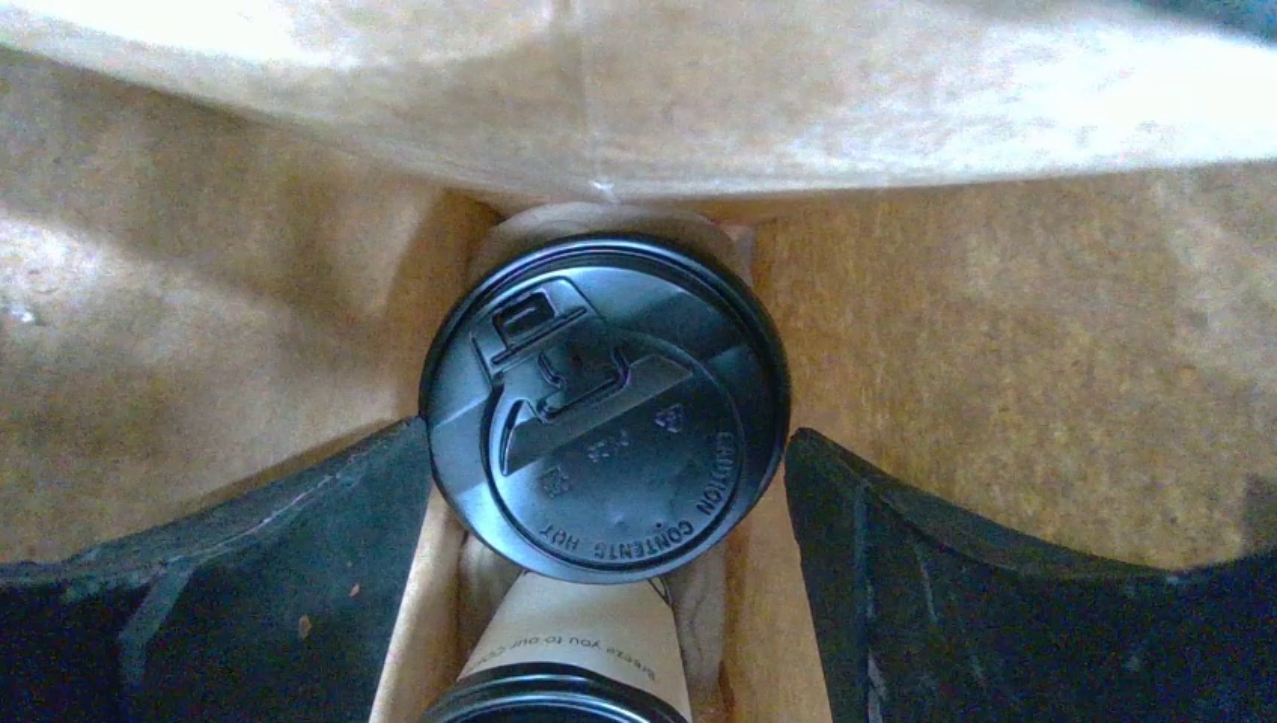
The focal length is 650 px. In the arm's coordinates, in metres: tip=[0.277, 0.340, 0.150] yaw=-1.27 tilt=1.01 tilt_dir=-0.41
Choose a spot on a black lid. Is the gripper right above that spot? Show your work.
Black lid: pixel (604, 383)
Going straight down, the gripper lands at: (606, 435)
Offset right in the picture ≈ -0.003 m
Offset up in the picture ≈ 0.014 m
Picture right, in the arm's axes = (cos(yaw), sin(yaw)) = (cos(-1.27), sin(-1.27)) = (0.296, -0.955)
Picture up, in the arm's axes = (-sin(yaw), cos(yaw)) = (0.955, 0.296)
Move = offset right × picture right + offset up × picture up = -0.003 × (0.296, -0.955) + 0.014 × (0.955, 0.296) = (0.012, 0.007) m
Goal = tip + move = (0.277, 0.340) + (0.012, 0.007) = (0.289, 0.347) m
Distance to move = √(0.012² + 0.007²) = 0.014 m
Lined up (within 0.02 m)? 0.014 < 0.02, so yes
